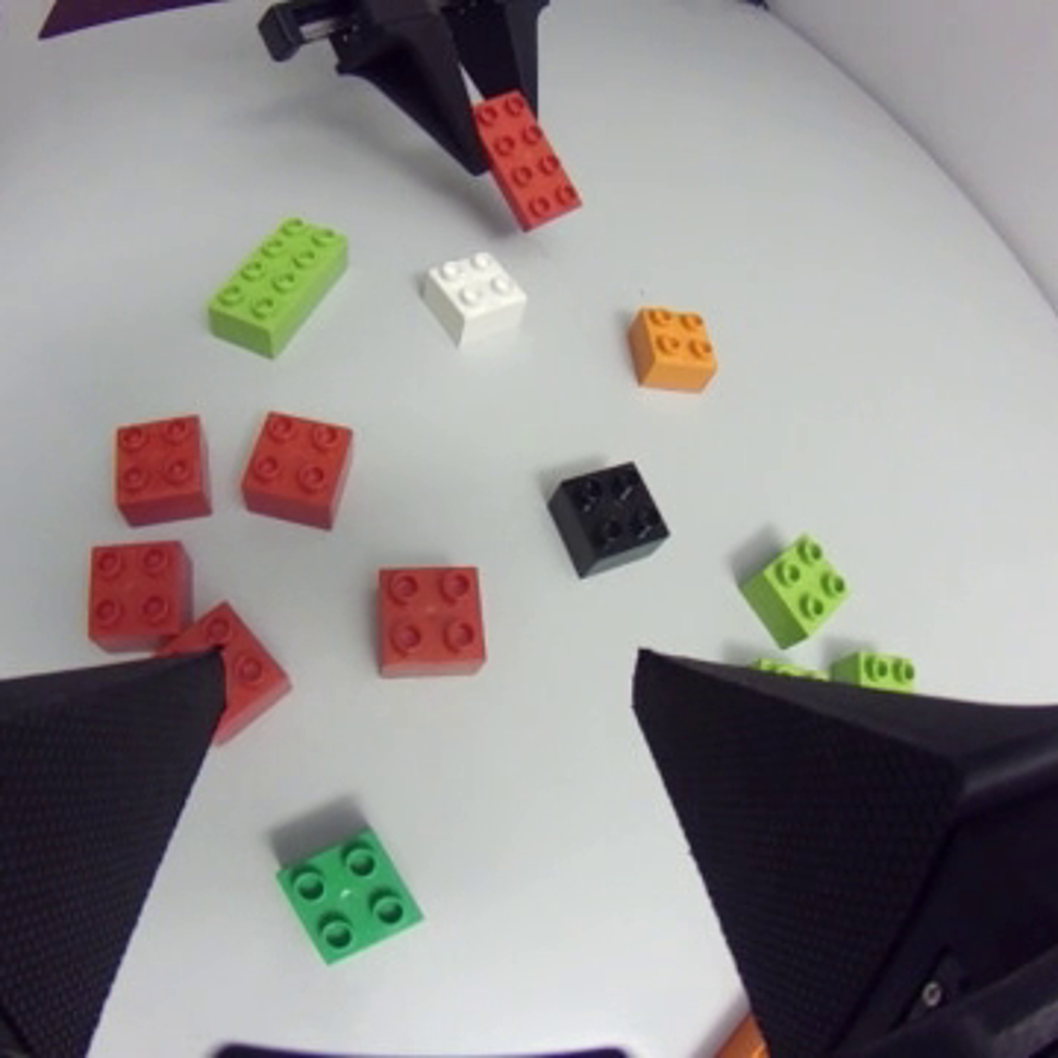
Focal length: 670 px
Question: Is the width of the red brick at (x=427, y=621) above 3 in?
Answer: no

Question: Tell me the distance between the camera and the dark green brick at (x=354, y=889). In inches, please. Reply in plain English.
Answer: 6.3 in, roughly.

